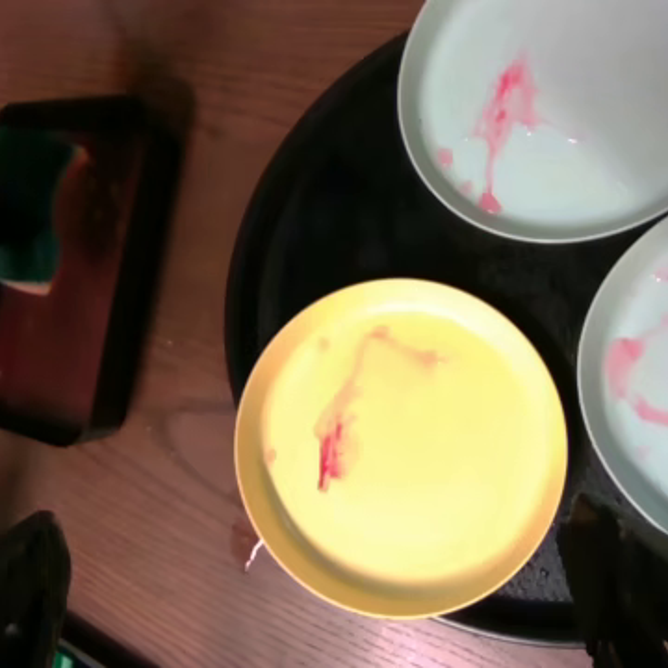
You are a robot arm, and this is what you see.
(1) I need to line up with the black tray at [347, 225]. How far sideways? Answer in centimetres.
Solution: right 3.0 cm
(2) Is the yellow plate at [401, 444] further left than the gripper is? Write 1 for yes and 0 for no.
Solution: 0
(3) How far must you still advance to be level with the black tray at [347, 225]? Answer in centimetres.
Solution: 31.9 cm
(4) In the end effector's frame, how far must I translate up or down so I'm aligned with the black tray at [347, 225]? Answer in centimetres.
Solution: down 3.0 cm
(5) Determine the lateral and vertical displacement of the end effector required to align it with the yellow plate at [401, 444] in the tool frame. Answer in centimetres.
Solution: right 5.9 cm / down 13.6 cm
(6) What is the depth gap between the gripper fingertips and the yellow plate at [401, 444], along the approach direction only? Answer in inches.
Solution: 8.8 in
